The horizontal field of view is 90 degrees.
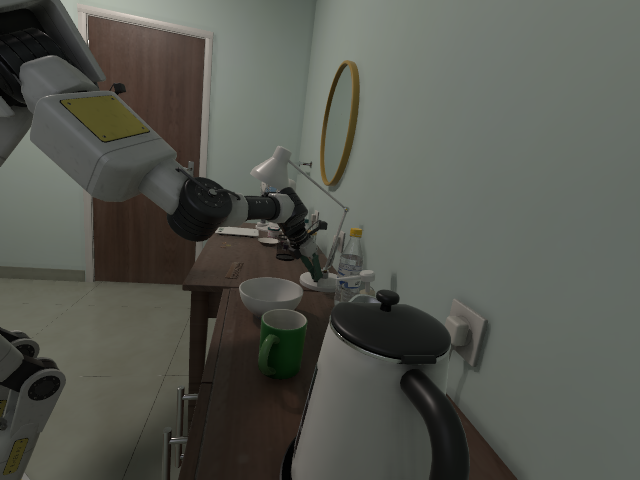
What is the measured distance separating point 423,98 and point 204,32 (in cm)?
232.9

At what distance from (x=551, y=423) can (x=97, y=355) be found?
209.1cm

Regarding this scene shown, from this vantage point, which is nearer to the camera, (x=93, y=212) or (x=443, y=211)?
(x=443, y=211)

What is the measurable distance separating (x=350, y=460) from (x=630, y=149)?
41.2 cm

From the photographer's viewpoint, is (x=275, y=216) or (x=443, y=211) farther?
(x=275, y=216)

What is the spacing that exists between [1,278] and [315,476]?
3.35m

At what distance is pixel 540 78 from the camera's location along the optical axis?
44.3cm

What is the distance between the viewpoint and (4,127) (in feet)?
2.10

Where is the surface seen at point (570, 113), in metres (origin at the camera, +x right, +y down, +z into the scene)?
(0.310, -0.156, 0.396)

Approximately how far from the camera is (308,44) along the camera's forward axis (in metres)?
2.57

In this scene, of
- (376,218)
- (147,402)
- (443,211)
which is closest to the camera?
(443,211)

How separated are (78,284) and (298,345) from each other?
281.8 centimetres

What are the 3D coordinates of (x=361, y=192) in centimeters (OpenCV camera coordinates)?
(14.6, -16.7, 112.7)

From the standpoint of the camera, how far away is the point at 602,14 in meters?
0.37

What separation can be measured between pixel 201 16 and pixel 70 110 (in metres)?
2.41

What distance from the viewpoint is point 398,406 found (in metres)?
0.27

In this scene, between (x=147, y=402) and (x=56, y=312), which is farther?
(x=56, y=312)

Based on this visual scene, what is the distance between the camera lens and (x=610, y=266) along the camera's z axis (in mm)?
339

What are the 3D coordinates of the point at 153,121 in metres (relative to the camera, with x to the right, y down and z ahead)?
(-1.291, -0.919, 2.487)

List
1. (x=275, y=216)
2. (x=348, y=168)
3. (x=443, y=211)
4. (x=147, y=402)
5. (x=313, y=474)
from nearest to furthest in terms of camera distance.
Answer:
(x=313, y=474)
(x=443, y=211)
(x=275, y=216)
(x=348, y=168)
(x=147, y=402)

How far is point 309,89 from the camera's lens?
8.196 ft

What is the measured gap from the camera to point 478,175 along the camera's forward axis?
0.55 m

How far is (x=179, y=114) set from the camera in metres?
2.51
